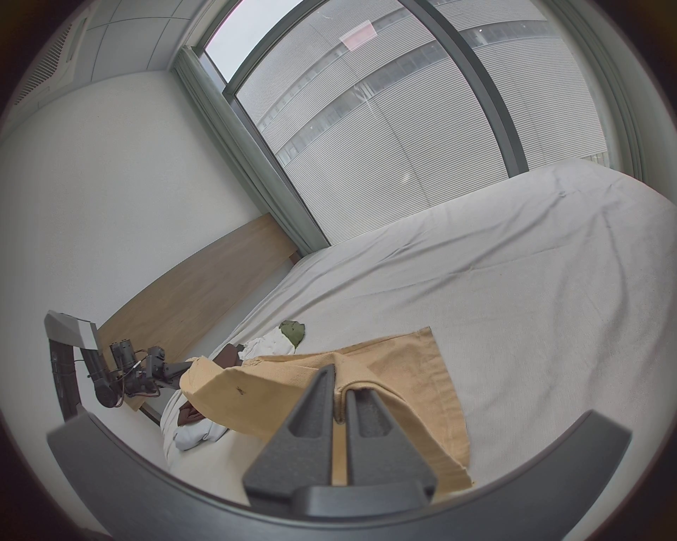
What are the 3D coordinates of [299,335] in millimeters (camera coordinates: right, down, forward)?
(-115, 190, 521)

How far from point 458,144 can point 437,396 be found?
1158 mm

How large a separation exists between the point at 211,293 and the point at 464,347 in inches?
44.99

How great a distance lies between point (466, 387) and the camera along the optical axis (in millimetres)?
191

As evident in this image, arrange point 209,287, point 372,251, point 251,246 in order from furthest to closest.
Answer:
1. point 251,246
2. point 209,287
3. point 372,251

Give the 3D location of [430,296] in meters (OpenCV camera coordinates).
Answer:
(0.207, 0.056, 0.382)

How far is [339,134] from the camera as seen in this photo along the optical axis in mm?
991

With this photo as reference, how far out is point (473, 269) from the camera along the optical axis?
0.362m

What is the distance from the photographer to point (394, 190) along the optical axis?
3.444 ft

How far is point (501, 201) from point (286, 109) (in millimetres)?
1407

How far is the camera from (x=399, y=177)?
3.275 feet

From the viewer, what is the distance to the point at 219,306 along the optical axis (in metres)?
0.928

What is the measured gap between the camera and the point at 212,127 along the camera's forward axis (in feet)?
3.372

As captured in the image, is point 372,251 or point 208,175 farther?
point 208,175

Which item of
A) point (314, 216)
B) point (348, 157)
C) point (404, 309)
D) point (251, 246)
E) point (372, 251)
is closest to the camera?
point (404, 309)

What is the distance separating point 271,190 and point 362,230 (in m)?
0.722

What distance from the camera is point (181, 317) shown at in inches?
29.75

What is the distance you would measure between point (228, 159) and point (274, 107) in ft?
1.757

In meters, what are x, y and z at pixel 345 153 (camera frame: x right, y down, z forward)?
(0.046, -0.756, 1.050)

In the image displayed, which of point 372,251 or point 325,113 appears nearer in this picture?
point 372,251

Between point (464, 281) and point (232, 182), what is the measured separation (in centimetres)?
160.5

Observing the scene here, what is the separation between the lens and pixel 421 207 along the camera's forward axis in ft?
3.374

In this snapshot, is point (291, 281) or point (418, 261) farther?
point (291, 281)
